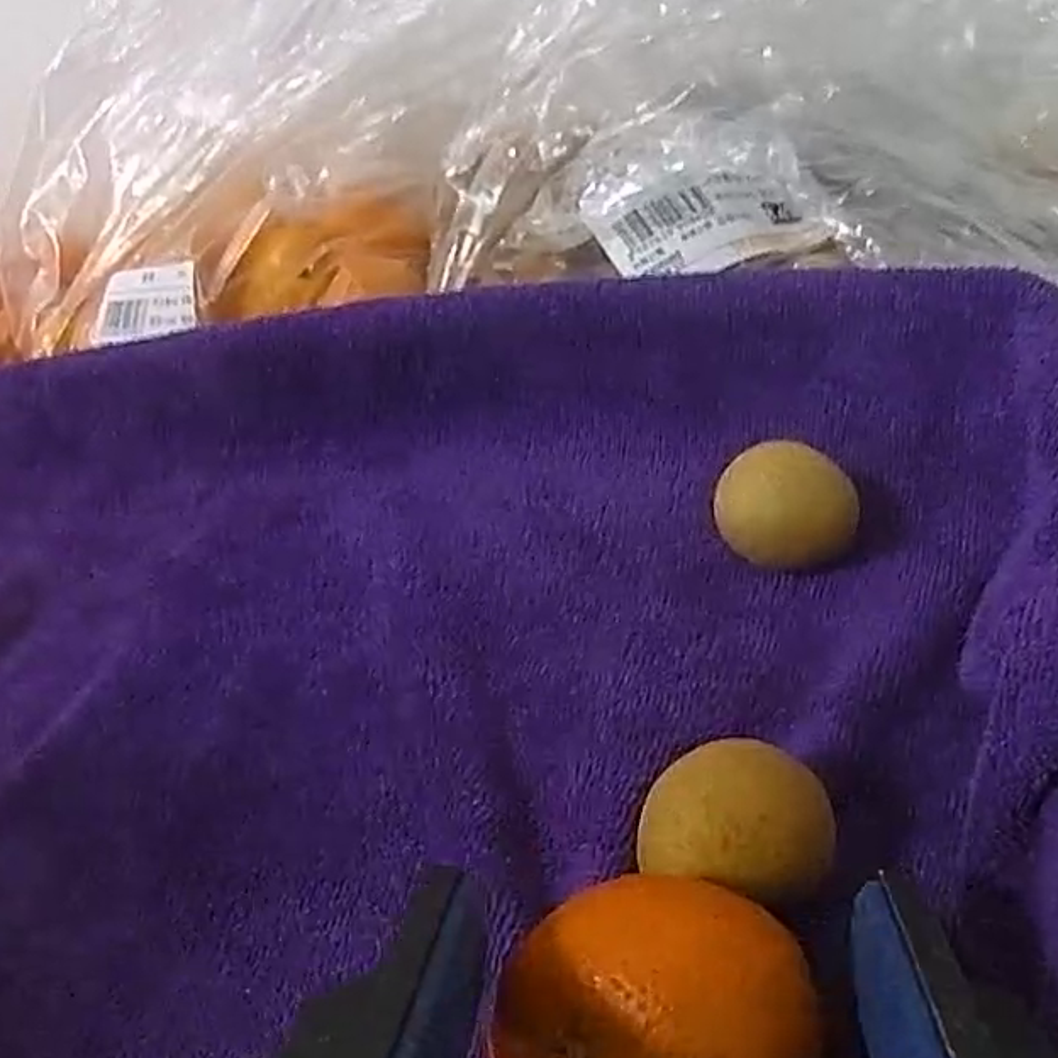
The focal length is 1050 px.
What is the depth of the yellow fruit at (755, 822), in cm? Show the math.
Real size ≈ 2.6 cm
Edges: (646, 793), (835, 843)
Size in the image = √((835 − 646)² + (843 − 793)²) = 196 px
Distance from the camera = focal length × real size ÷ size in the image = 1050 × 2.6 ÷ 196 = 13.9 cm
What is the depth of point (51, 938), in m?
0.166
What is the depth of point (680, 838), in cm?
13.5
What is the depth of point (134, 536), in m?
0.245
